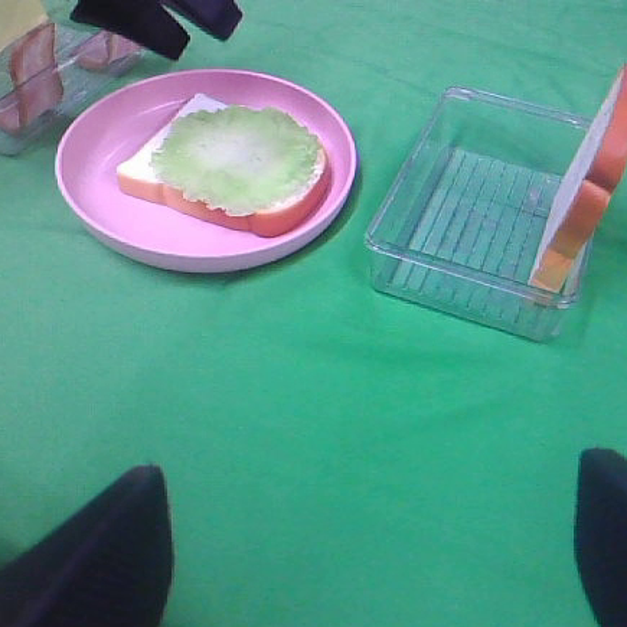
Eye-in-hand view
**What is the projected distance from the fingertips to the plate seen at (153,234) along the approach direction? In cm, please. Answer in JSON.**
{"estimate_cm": 37.9}

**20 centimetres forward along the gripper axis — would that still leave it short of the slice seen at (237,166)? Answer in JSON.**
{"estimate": true}

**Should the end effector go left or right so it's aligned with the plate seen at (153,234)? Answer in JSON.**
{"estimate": "left"}

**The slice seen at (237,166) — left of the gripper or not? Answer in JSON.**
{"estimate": true}

